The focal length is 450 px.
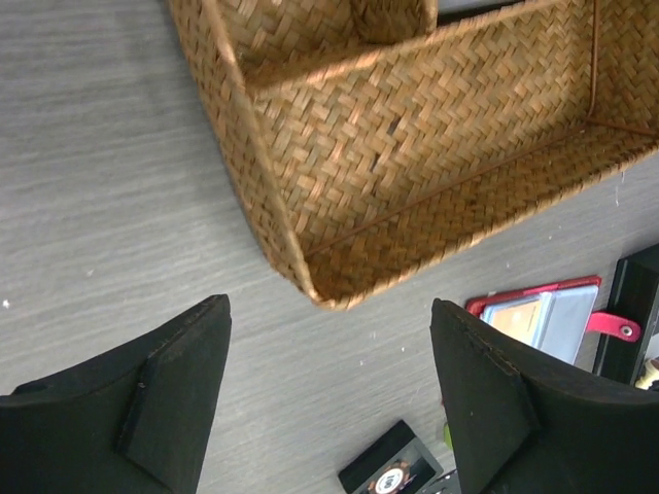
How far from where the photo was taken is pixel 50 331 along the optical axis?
216 mm

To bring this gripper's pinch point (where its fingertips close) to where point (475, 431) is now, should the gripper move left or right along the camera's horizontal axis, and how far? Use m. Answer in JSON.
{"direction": "right", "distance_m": 0.034}

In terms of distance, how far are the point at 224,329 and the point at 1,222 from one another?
0.122 metres

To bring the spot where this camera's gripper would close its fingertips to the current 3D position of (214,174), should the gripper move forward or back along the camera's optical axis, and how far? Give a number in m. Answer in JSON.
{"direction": "forward", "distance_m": 0.071}

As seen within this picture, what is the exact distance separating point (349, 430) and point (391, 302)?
111 millimetres

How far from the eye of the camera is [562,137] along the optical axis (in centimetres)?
30.8

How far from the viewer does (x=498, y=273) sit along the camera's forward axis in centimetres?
34.1

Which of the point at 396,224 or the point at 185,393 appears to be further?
the point at 396,224

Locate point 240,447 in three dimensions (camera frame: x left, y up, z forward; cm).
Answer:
(5.9, -13.4, 29.6)

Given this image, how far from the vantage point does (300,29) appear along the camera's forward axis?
21.0 cm

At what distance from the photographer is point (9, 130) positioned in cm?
17.9

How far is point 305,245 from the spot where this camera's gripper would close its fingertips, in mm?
109

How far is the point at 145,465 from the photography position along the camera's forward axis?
8.4 cm

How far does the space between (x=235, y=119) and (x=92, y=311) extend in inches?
4.88

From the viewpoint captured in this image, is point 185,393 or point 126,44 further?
point 126,44

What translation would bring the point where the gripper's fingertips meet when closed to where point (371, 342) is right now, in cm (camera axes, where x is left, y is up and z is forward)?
(-3.0, -4.8, 16.1)

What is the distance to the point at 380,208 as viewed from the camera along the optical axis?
268 millimetres

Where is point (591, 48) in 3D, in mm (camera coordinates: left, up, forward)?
(-174, 131, 289)

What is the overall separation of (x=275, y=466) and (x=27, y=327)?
0.191 metres

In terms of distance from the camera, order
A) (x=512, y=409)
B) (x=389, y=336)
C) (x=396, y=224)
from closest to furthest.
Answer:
(x=512, y=409)
(x=396, y=224)
(x=389, y=336)

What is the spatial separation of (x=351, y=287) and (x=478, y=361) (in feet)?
0.411

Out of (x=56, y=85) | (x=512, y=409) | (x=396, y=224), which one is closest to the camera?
(x=512, y=409)

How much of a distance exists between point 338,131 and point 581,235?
25.0 centimetres

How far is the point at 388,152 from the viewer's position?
25.7 centimetres

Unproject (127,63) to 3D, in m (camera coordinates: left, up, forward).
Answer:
(0.085, 0.077, 0.187)

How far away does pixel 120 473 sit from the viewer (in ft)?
0.246
